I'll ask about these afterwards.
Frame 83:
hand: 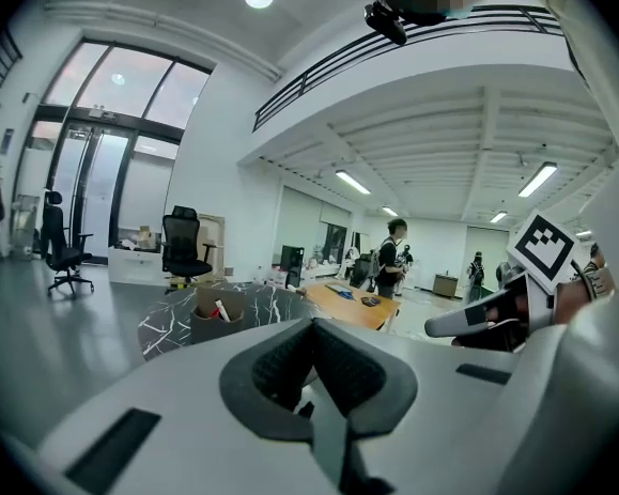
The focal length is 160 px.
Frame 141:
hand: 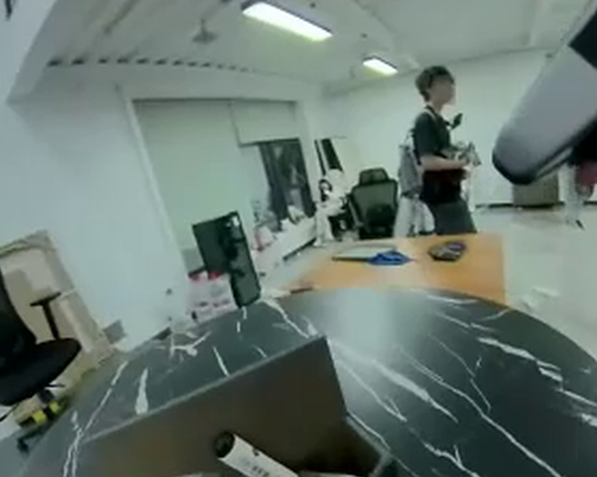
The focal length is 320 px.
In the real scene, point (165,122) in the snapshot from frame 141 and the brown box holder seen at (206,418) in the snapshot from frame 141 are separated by 4.2 metres, point to point.
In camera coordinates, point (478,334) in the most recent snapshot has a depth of 0.4 metres.
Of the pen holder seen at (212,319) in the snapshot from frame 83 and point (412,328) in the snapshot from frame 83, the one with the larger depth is point (412,328) in the snapshot from frame 83.
